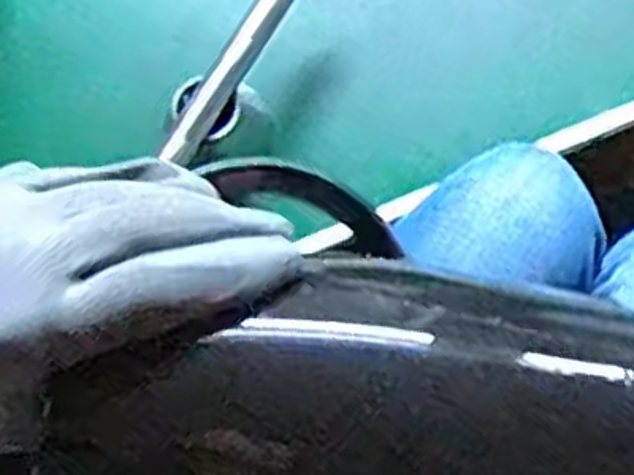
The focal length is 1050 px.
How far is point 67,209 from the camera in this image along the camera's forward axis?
12.86 inches

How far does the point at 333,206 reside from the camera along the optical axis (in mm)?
415

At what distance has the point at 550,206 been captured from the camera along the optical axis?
0.542 metres

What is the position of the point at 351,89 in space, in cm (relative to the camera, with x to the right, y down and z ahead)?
(2.1, -9.1, 63.6)

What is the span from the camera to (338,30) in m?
0.635

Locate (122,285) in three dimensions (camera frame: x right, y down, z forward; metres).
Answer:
(-0.056, 0.013, 0.311)

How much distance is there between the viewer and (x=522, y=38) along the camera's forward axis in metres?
0.645

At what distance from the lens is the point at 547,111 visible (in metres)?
0.644

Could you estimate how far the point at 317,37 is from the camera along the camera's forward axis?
2.070 feet

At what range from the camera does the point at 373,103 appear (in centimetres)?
63.7

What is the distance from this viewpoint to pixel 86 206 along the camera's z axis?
12.82 inches

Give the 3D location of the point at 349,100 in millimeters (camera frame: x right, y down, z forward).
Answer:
(20, -84, 635)
